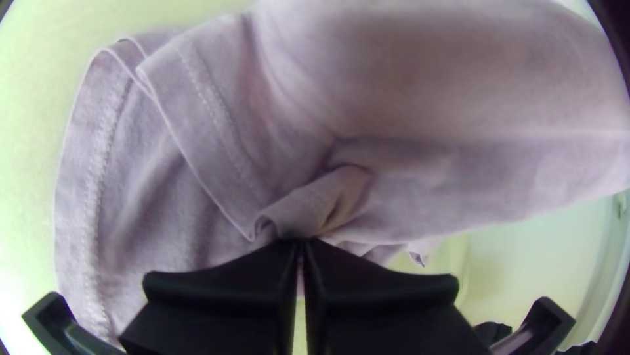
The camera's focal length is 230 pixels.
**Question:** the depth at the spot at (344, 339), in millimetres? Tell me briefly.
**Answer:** The spot at (344, 339) is at a depth of 35 millimetres.

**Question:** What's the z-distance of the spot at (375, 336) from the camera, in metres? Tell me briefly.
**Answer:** The spot at (375, 336) lies at roughly 0.035 metres from the camera.

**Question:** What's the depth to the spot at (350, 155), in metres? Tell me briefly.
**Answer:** The spot at (350, 155) sits 0.130 metres from the camera.

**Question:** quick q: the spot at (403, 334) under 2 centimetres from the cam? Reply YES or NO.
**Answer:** NO

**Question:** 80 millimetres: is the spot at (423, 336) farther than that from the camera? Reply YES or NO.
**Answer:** NO

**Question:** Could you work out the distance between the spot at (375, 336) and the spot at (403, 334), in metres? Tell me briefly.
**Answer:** The distance of the spot at (375, 336) from the spot at (403, 334) is about 0.006 metres.

